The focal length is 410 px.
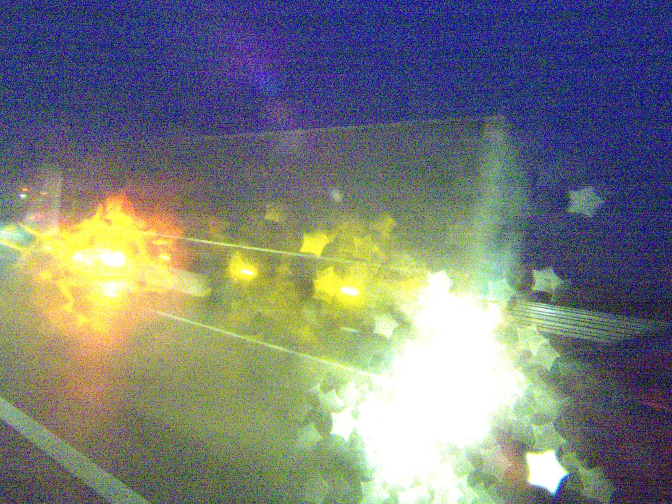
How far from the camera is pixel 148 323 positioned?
7492 millimetres

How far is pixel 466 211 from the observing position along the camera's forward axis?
6430 millimetres

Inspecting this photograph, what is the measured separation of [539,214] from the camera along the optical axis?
5891mm

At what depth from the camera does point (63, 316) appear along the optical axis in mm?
7175

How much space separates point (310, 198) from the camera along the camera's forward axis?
8.29m

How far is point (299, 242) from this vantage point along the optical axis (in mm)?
8330

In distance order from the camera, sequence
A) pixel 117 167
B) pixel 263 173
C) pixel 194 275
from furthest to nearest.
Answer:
1. pixel 117 167
2. pixel 194 275
3. pixel 263 173

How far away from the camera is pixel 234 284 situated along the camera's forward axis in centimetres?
927

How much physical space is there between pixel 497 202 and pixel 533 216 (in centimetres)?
56

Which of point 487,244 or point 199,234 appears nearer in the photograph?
point 487,244

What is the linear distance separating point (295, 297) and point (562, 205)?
216 inches

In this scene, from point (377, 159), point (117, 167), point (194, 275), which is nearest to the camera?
point (377, 159)

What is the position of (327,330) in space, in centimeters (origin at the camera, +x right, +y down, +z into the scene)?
(-16, 160, 868)

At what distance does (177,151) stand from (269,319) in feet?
16.4

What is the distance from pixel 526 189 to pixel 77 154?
14.2m

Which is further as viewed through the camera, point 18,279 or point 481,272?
point 18,279

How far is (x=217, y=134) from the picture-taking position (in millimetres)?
9999

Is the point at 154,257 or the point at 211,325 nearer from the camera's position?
the point at 211,325

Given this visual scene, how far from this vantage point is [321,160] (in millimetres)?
8252

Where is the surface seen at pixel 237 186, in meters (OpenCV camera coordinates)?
(-2.22, -1.42, 9.55)

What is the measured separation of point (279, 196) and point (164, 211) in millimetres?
3794

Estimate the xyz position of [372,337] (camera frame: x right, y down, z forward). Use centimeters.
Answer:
(63, 143, 715)

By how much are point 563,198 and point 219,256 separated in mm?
7392
